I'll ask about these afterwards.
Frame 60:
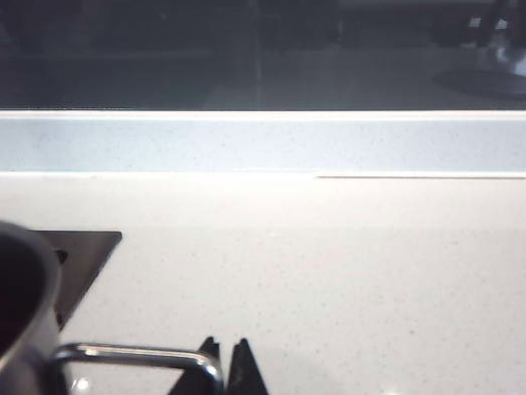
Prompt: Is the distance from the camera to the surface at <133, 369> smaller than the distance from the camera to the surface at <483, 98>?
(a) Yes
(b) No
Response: (a)

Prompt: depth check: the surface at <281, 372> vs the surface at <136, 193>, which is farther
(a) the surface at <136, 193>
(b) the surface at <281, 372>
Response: (a)

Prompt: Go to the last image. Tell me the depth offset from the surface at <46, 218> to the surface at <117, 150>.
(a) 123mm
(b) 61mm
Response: (b)

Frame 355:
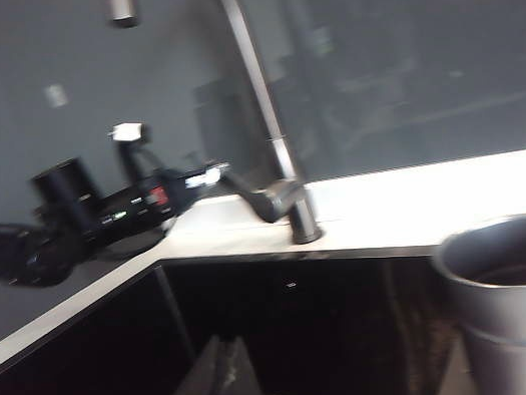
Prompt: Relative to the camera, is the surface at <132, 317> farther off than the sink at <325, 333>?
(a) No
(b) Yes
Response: (b)

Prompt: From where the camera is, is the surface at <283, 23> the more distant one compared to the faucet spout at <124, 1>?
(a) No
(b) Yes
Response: (b)

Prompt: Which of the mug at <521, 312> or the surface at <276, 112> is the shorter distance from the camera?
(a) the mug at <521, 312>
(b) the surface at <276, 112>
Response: (a)

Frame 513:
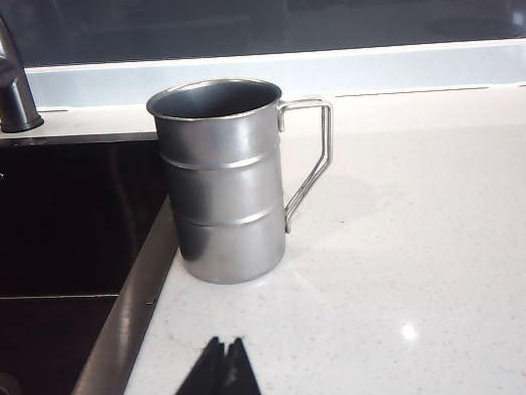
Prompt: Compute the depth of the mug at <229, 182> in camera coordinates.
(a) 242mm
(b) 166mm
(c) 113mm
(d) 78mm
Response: (a)

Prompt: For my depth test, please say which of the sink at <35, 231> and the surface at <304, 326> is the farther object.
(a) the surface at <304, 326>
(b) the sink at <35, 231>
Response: (b)

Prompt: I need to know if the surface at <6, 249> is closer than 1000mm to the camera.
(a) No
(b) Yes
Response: (b)

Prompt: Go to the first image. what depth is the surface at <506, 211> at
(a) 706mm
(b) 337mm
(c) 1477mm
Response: (b)

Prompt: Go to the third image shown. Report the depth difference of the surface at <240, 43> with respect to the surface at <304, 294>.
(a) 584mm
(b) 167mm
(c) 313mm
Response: (c)

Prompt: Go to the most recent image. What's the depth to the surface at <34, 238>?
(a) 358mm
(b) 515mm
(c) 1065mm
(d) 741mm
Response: (b)

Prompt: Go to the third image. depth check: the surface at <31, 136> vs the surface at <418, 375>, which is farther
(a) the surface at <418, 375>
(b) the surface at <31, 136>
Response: (b)

